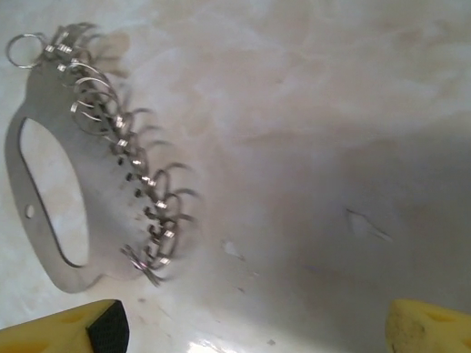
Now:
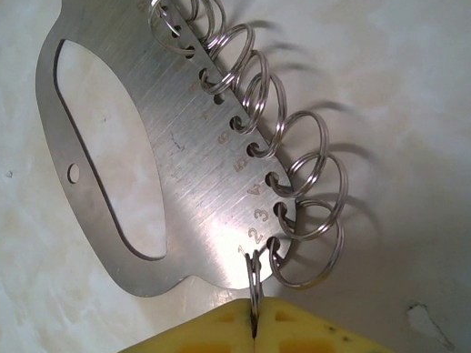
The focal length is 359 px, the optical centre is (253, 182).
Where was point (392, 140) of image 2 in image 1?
[208, 151]
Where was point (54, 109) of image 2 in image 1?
[15, 161]
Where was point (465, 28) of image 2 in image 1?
[236, 89]
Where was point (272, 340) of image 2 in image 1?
on the gripper
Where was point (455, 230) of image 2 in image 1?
[240, 194]
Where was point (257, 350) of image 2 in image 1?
on the gripper
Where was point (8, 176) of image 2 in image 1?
out of view
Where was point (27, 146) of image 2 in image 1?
out of view
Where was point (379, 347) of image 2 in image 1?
on the gripper
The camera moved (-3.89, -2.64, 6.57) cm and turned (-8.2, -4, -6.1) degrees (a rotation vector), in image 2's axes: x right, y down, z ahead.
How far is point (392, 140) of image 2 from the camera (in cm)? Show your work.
In image 1: (208, 151)
Lens distortion: small
With the camera's turn undone = (208, 151) rotated by (8.2, 4, 6.1) degrees = (239, 95)
Disparity in x = 239 - 392 = -153 px
Pixels from centre = 239 - 253 = -14 px
Depth = (focal length * move right - pixels from centre * move ahead) / disparity = (359 * (-3.89) - (-14) * 6.57) / (-153) = (-1396.51 - (-91.98)) / (-153) = -1304.53 / (-153) = 8.5 cm
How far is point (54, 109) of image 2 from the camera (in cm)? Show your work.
In image 1: (15, 161)
Lens distortion: small
With the camera's turn undone = (15, 161) rotated by (8.2, 4, 6.1) degrees = (51, 87)
Disparity in y = 87 - 109 = -22 px
Pixels from centre = 87 - 182 = -95 px
Depth = (focal length * move down - pixels from centre * move ahead) / disparity = (359 * (-2.64) - (-95) * 6.57) / (-22) = (-947.76 - (-624.15)) / (-22) = -323.61 / (-22) = 14.7 cm
